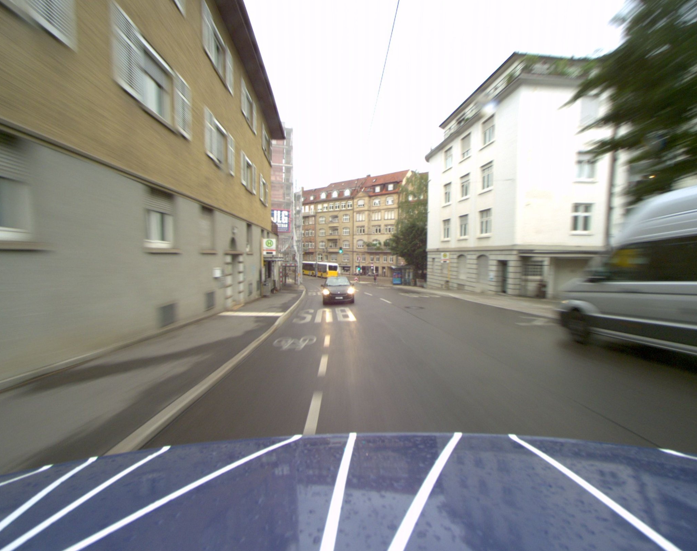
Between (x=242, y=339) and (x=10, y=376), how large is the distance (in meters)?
4.26

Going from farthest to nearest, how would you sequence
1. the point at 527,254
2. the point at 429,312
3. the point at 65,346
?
1. the point at 527,254
2. the point at 429,312
3. the point at 65,346

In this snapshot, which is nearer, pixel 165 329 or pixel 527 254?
pixel 165 329

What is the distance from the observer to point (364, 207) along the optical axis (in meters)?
78.2

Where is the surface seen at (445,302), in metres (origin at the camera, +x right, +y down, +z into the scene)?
(5.23, 1.47, 16.63)

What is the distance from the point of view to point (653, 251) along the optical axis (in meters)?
5.10

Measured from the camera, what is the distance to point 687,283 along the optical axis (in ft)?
15.4

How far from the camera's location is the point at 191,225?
903cm

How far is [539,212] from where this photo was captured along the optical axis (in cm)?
1966

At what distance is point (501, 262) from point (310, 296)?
14039 mm

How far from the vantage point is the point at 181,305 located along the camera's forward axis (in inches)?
331

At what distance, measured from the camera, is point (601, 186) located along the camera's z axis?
1982 centimetres

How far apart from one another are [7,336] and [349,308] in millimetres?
11542

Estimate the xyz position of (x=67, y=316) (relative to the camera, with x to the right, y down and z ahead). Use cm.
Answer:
(-437, 64, 492)

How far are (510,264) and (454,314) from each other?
11.0 m

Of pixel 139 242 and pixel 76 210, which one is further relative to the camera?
pixel 139 242

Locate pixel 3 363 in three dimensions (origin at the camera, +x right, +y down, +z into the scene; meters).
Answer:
(-4.36, 1.11, 4.00)

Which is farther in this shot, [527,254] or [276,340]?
[527,254]

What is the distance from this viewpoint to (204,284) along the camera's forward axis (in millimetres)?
10011

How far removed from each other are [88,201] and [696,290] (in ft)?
31.9

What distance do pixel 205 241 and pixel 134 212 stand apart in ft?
12.8

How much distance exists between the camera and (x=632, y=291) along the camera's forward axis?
214 inches

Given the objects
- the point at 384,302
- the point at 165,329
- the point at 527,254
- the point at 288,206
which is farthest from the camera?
the point at 288,206
